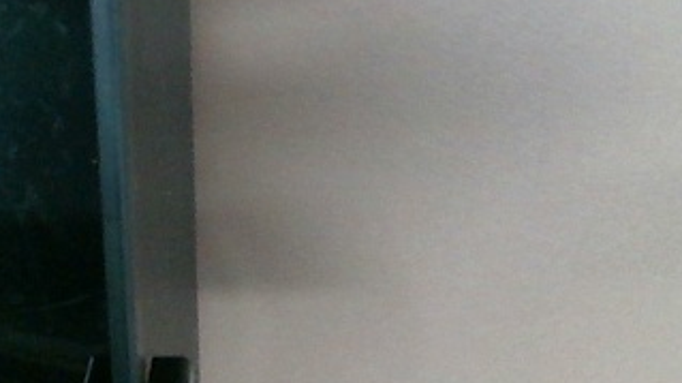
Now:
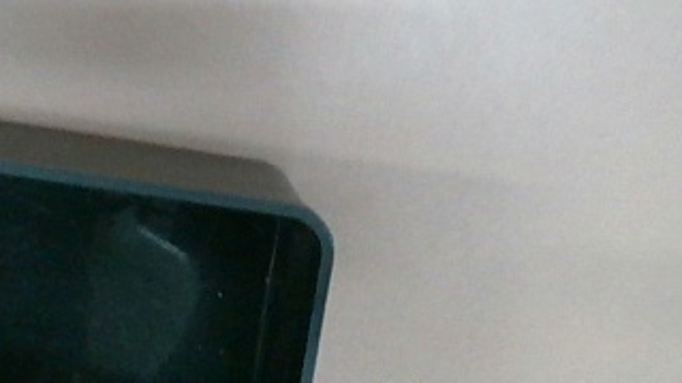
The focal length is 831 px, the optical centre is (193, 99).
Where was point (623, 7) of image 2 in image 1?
out of view
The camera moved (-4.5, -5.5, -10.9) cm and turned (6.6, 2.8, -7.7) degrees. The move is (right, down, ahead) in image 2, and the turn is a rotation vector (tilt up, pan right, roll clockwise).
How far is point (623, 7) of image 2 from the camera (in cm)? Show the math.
Match in image 1: out of view, so can't triangulate
Estimated depth ≈ 31.0 cm
